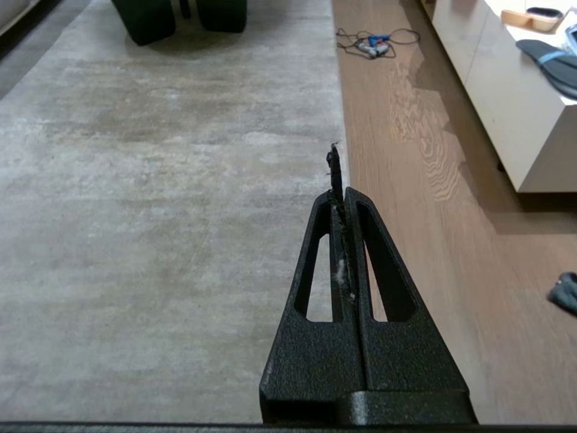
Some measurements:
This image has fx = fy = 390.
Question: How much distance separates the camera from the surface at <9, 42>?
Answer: 2.018 meters

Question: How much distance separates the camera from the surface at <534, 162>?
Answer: 1.006 meters

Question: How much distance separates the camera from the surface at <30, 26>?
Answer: 2.139 meters

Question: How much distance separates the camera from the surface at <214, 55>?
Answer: 1.882 meters

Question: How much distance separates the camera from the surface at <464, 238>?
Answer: 1.126 meters

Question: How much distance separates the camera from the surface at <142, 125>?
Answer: 1.535 meters

